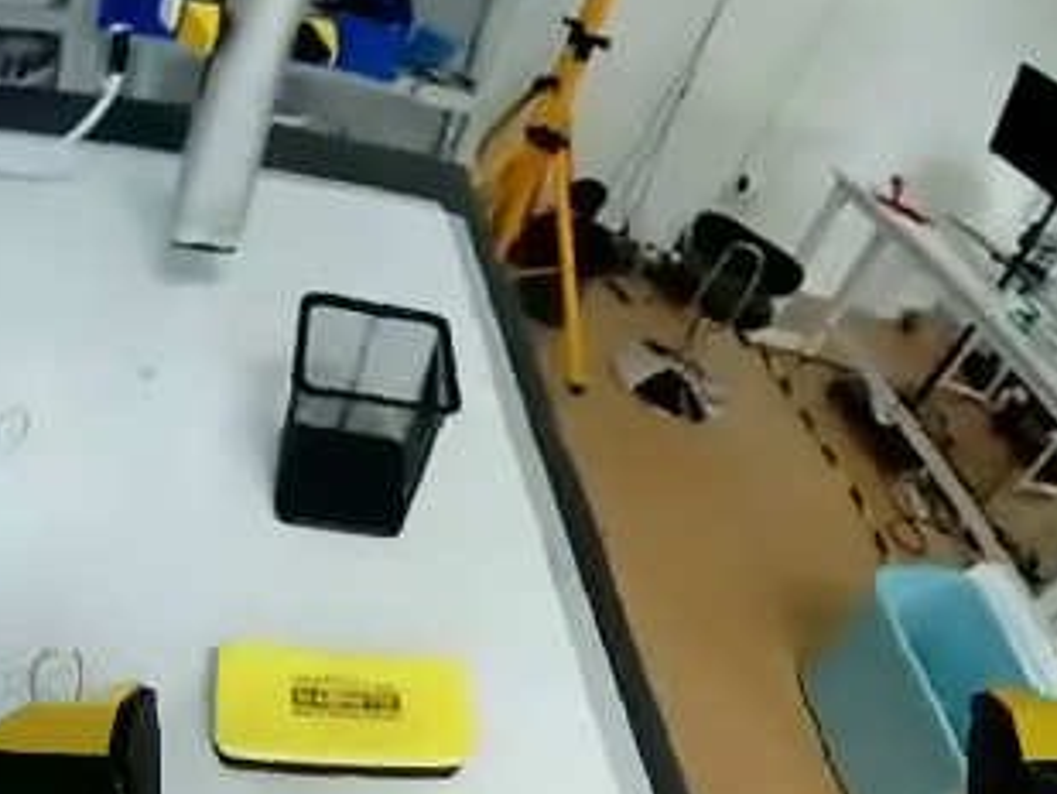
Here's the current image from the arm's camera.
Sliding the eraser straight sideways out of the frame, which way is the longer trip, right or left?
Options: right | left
right
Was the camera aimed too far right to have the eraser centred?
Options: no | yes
yes
